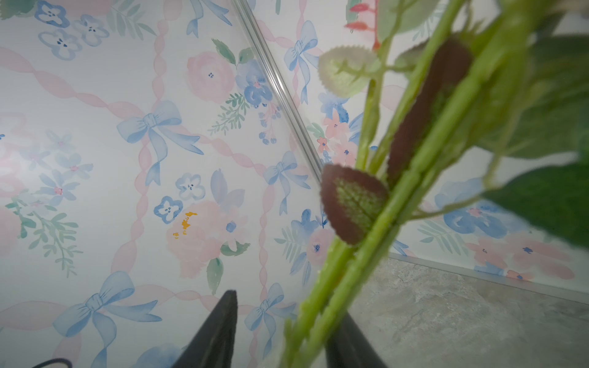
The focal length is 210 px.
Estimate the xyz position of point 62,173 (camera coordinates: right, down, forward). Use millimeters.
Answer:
(-464, -21, 434)

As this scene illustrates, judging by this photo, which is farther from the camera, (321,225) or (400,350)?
(321,225)

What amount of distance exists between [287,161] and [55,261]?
23.82 inches

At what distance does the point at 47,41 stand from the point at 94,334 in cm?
59.1

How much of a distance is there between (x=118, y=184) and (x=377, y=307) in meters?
0.69

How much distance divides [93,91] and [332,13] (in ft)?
1.89

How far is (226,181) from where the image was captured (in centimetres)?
59.9

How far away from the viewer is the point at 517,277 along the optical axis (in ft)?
1.42

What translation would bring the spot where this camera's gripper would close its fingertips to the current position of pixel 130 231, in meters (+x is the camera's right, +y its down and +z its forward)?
(-0.353, 0.051, 0.384)

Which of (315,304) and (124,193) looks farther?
(124,193)

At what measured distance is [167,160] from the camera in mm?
528

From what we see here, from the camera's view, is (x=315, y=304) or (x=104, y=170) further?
(x=104, y=170)

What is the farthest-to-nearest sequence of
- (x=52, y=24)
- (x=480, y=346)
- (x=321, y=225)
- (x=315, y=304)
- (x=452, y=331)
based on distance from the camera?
1. (x=321, y=225)
2. (x=52, y=24)
3. (x=452, y=331)
4. (x=480, y=346)
5. (x=315, y=304)

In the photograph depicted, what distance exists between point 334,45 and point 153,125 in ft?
1.61

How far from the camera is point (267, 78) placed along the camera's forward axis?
2.277 feet

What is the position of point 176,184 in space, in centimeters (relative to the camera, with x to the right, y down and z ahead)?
(-27.2, 0.0, 53.4)

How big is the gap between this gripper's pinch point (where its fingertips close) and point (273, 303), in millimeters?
619

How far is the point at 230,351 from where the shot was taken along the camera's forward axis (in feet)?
0.27

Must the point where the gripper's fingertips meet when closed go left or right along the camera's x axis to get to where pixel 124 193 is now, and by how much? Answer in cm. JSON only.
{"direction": "left", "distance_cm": 36.7}

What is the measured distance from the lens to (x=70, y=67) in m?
0.45

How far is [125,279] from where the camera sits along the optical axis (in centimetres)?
46.9

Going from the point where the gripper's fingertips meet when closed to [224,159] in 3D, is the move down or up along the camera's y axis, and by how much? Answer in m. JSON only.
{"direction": "up", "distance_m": 0.117}

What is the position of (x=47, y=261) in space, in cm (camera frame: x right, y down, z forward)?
(-47.5, 14.6, 41.5)

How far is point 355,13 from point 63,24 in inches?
25.17

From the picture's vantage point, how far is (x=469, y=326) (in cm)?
39.4

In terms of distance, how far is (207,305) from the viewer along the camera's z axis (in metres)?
0.55

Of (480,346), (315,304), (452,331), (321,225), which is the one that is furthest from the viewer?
(321,225)
